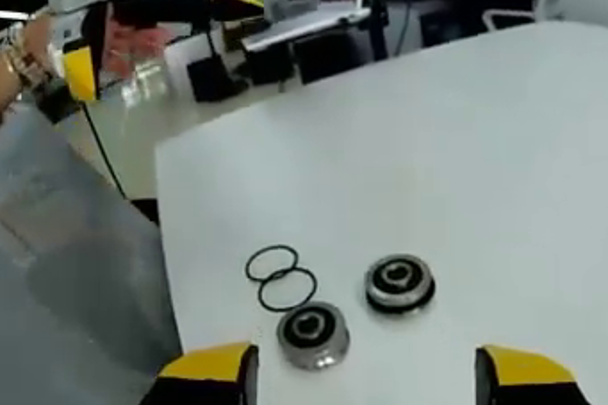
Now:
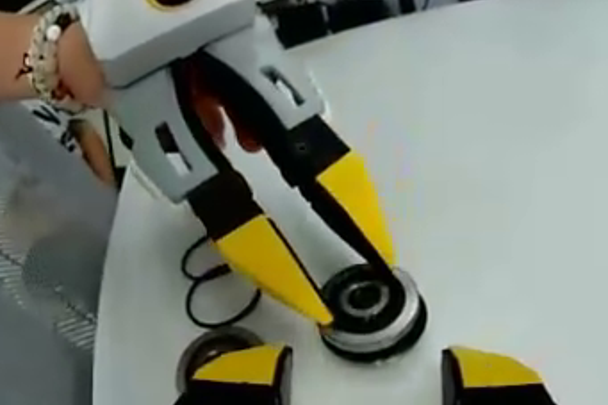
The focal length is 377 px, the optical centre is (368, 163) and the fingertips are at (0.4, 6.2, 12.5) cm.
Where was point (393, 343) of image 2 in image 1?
[417, 300]
